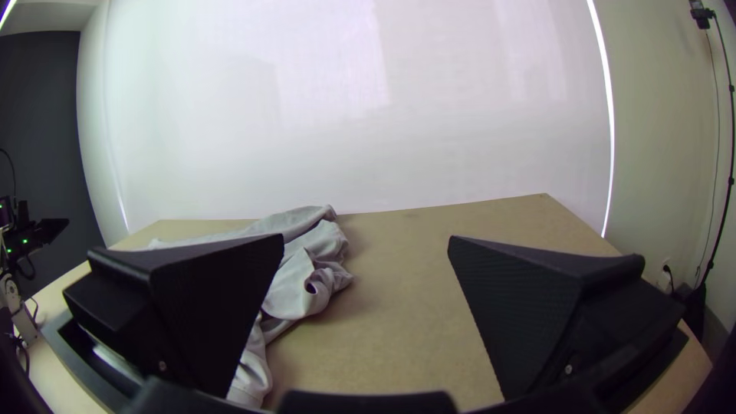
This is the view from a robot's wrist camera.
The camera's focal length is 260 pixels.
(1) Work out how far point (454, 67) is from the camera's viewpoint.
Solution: 19.9 in
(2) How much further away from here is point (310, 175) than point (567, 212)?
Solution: 9.1 in
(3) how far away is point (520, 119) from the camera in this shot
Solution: 19.9 in
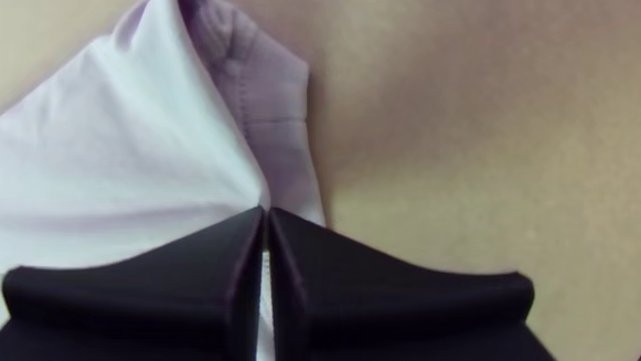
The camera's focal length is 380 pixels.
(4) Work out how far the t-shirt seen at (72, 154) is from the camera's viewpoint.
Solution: 5.1 in
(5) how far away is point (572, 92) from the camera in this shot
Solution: 4.4 in
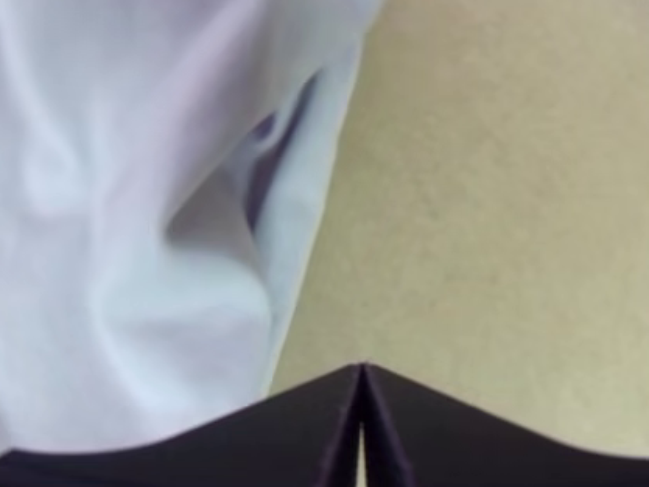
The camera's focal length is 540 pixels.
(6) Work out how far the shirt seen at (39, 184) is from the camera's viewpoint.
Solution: 6.8 in
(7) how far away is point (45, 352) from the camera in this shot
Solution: 6.8 in
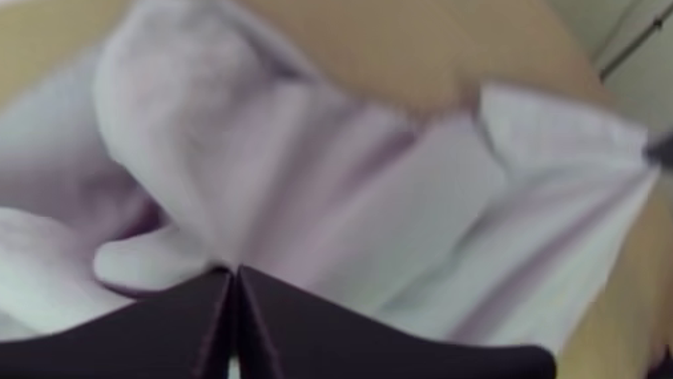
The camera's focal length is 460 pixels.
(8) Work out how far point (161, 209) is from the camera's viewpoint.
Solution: 12.0 in
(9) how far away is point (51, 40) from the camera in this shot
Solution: 12.7 in
